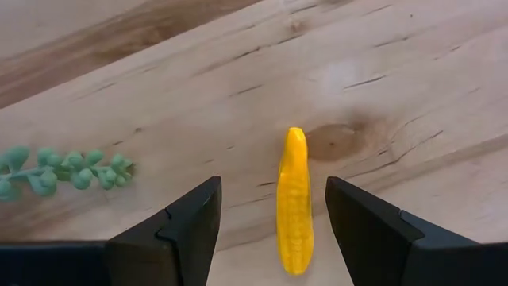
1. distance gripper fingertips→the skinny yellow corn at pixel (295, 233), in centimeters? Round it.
Approx. 2 cm
